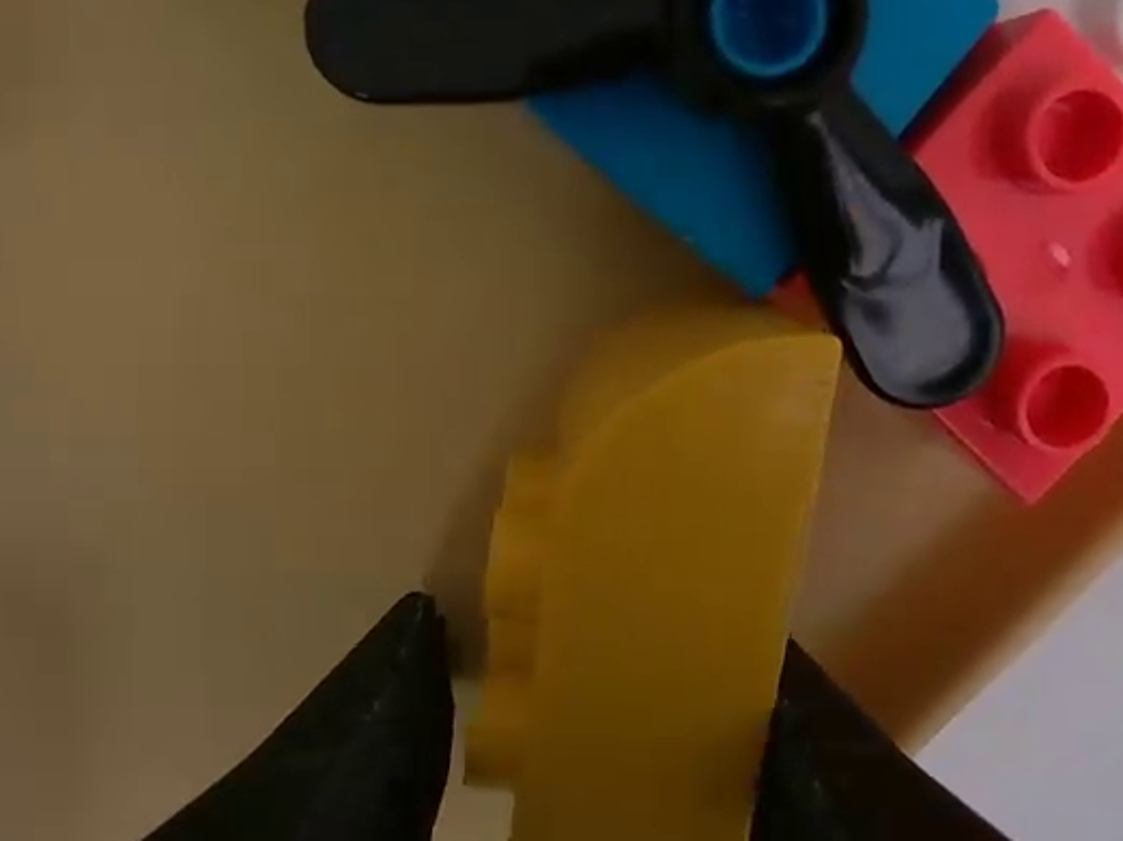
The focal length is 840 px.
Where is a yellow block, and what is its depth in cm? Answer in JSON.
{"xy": [648, 538], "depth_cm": 6.1}
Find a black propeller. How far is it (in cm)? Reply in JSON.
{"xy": [754, 22], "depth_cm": 6.4}
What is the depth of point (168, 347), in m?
0.093
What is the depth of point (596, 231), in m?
0.092
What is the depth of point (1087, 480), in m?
0.093
